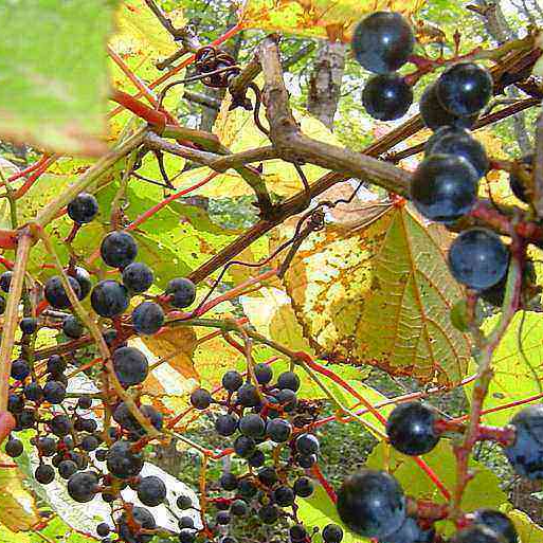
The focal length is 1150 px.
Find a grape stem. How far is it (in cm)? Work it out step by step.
Location: (487, 372)
Edges: (451, 513), (521, 240)
Apparent span = sqrt((521 - 451)**2 + (513 - 240)**2) = 282 px
Physical span ~ 4.0 cm
Depth = focal length * physical span / apparent span = 1150 * 4.0 / 282 = 16.3 cm
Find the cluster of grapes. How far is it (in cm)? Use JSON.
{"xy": [50, 383], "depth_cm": 28.3}
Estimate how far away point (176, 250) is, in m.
0.353
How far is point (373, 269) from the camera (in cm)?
27.9
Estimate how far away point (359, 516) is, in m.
0.177
